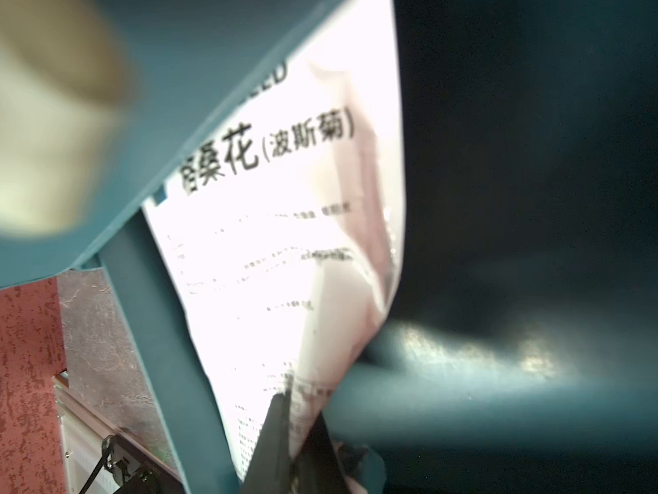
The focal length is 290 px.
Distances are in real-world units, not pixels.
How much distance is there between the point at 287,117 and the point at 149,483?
466 millimetres

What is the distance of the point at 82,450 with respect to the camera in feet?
1.503

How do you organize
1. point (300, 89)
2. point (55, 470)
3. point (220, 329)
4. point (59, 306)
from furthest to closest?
point (55, 470), point (59, 306), point (220, 329), point (300, 89)

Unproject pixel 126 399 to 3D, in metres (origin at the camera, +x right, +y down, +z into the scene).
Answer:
(-0.285, 0.199, 0.376)

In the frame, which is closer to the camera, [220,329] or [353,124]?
[353,124]

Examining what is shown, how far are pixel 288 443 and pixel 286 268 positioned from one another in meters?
0.041

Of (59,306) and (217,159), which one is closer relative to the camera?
(217,159)

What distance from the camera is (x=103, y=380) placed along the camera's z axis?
400 mm

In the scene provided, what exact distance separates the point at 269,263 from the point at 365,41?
57mm

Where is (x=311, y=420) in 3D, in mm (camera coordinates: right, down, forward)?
(-5, 41, 74)

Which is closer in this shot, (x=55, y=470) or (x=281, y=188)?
(x=281, y=188)

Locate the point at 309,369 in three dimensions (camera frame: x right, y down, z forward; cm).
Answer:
(-0.6, 3.0, 7.8)

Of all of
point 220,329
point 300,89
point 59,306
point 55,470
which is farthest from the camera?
point 55,470

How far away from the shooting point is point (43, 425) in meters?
0.472

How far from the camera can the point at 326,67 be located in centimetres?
6.4

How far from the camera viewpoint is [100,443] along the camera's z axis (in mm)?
424

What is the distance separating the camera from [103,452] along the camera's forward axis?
1.280ft

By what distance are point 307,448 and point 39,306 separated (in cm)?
64.7

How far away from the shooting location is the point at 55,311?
0.481m

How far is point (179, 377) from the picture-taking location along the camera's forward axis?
114mm

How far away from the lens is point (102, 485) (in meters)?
0.403

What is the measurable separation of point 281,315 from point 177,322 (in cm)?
6.1

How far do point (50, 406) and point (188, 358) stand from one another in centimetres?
63.3
